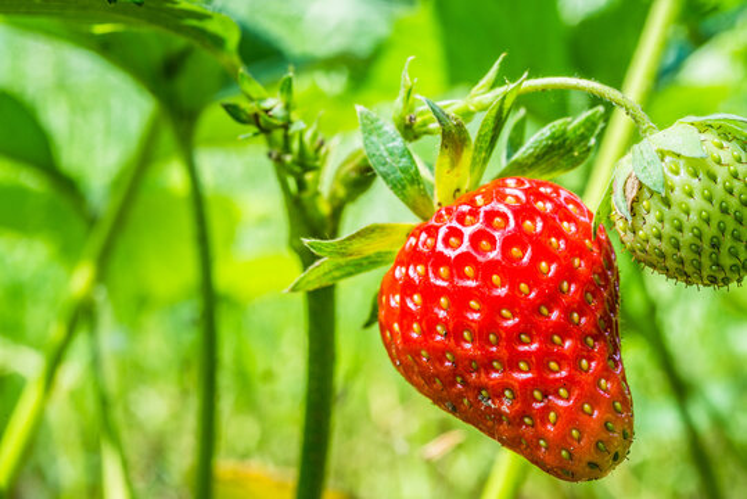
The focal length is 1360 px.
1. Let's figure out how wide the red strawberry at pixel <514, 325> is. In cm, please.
3.0cm
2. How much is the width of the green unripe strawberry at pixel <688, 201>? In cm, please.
2.0cm
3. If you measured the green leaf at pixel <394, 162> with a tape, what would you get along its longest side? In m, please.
0.017m
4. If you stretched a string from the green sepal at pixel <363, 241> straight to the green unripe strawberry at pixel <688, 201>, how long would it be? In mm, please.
43mm
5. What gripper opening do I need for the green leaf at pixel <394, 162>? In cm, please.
0.5cm
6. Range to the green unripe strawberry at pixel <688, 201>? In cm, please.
16.9cm
